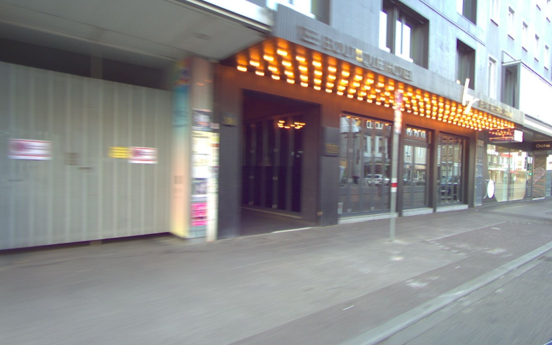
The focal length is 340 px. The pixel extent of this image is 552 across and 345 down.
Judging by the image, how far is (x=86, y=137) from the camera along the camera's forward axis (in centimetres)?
600

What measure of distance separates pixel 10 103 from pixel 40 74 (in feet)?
2.06

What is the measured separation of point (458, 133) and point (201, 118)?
459 inches

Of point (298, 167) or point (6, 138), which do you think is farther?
point (298, 167)

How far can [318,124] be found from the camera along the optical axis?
28.8 feet

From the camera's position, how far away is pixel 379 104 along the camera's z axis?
10.1 metres

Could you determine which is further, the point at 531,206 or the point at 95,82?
the point at 531,206

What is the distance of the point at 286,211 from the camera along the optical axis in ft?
32.3

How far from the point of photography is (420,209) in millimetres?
11741

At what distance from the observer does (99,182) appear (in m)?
6.14

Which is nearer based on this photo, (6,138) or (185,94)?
(6,138)

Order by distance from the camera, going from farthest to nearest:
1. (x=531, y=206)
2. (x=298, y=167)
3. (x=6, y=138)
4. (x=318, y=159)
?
(x=531, y=206) > (x=298, y=167) > (x=318, y=159) > (x=6, y=138)

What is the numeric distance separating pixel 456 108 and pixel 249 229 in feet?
25.4

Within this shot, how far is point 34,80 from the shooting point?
5.50 metres

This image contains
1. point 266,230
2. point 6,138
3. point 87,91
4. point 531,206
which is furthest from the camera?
point 531,206

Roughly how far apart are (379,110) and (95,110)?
7.54 metres

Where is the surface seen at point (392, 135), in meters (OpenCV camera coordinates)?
(3.83, -1.17, 11.08)

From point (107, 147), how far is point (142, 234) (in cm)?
182

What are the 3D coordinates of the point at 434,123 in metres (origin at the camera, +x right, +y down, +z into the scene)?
(5.80, -1.74, 12.29)

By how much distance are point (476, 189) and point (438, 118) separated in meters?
4.58

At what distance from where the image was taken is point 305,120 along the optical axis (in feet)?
29.8

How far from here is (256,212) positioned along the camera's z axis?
1063 centimetres

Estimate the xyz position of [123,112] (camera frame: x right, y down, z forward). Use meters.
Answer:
(-2.84, -1.08, 6.36)
